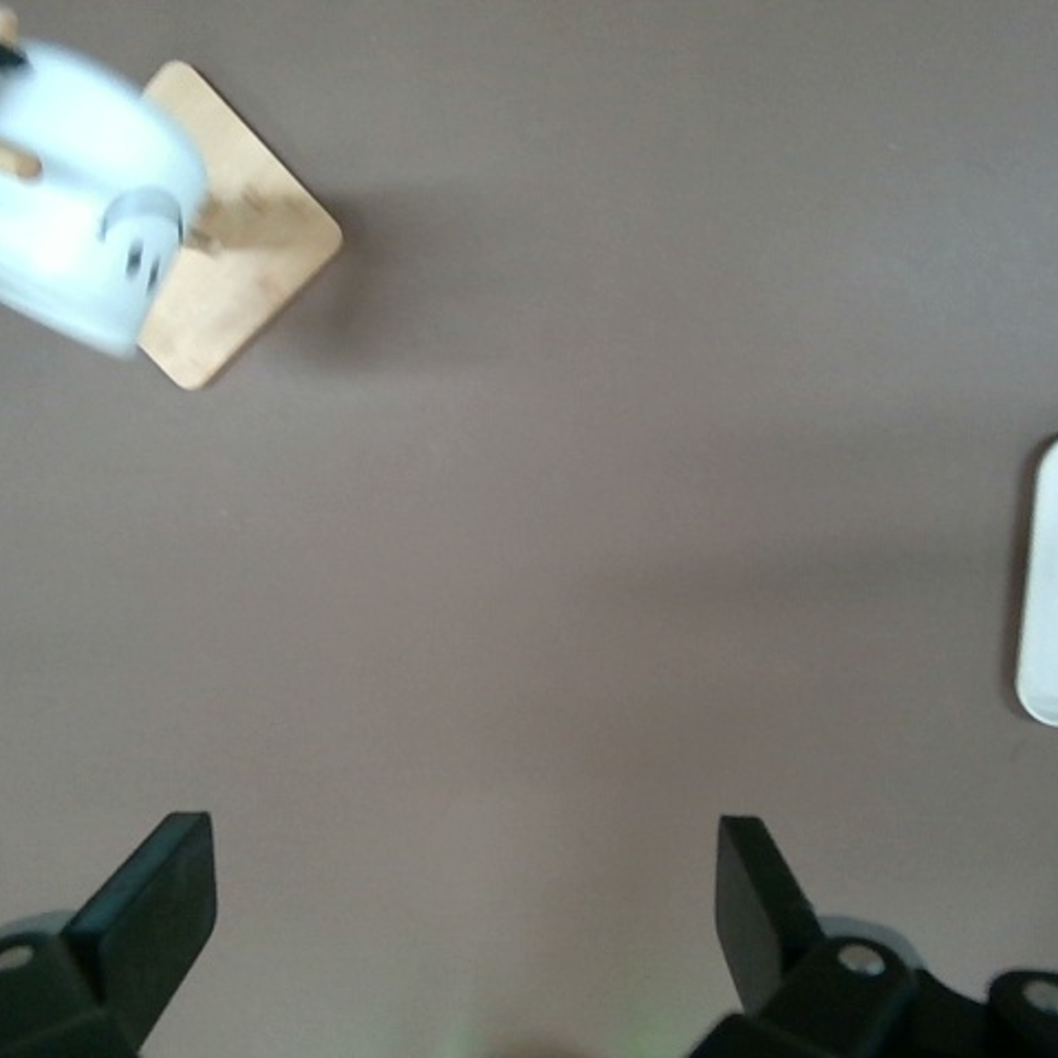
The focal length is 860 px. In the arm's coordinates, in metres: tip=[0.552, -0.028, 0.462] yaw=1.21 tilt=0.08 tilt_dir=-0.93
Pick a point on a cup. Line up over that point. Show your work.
Cup: pixel (76, 247)
Spot straight below the gripper: (534, 524)
Gap right in the picture ≈ -0.165 m
Gap up in the picture ≈ 0.151 m
Picture right, in the arm's axes = (cos(yaw), sin(yaw)) = (cos(1.21), sin(1.21)) = (0.353, 0.936)
Picture up, in the arm's axes = (-sin(yaw), cos(yaw)) = (-0.936, 0.353)
Move = gap right * picture right + gap up * picture up = -0.165 * (0.353, 0.936) + 0.151 * (-0.936, 0.353) = (-0.200, -0.101) m
Target = tip + move = (0.552, -0.028) + (-0.200, -0.101) = (0.352, -0.129) m
Length of the move = sqrt((-0.200)^2 + (-0.101)^2) = 0.224 m
Lined up to begin with (within 0.02 m)? 0.224 >= 0.02, so no
